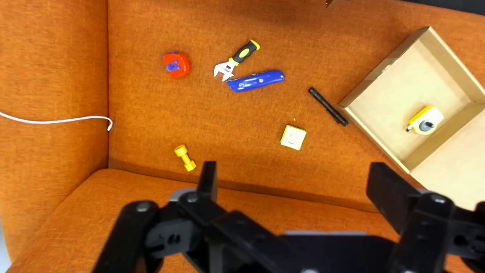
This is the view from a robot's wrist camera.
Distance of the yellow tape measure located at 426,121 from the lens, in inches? 26.3 inches
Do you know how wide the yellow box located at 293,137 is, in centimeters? 5.4 centimeters
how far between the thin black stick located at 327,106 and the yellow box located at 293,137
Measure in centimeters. 11.3 centimeters
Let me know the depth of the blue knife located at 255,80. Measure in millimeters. 678 millimeters
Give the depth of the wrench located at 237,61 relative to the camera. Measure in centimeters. 67.7 centimeters
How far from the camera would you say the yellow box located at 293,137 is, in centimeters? 71.3 centimeters
